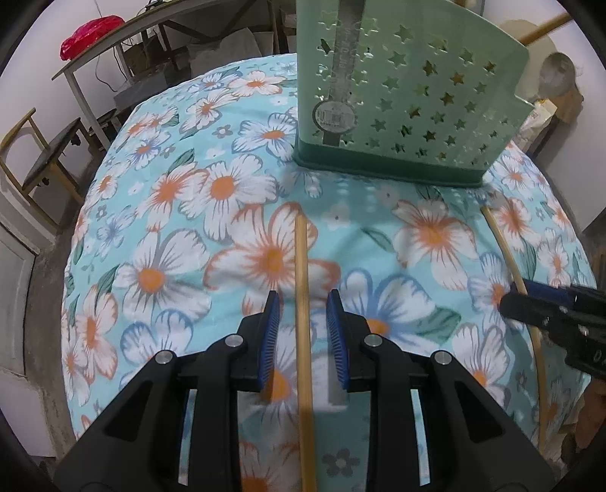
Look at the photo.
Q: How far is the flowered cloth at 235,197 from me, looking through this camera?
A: 5.6 inches
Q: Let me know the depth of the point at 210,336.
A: 4.3 inches
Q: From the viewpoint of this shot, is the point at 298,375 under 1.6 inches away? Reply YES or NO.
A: NO
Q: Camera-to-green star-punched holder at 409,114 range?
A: 4.6 inches
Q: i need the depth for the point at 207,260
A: 5.0 inches
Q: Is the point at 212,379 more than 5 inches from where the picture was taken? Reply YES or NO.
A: NO
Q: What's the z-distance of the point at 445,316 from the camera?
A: 4.4 inches
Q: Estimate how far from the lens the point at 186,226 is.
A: 5.3 inches
